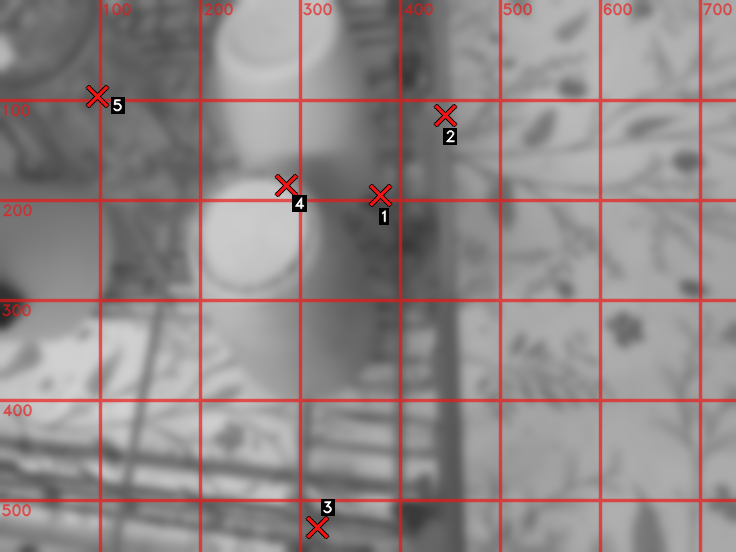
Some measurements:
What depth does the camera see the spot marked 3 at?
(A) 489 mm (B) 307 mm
B
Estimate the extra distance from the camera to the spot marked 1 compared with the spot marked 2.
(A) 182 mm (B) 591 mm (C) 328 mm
A
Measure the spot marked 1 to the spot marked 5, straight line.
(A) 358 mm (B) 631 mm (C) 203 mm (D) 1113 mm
C
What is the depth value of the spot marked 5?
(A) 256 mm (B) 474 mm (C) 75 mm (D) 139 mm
A
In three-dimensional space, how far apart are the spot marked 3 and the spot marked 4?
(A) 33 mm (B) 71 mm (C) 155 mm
C
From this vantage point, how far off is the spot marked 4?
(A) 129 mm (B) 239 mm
B
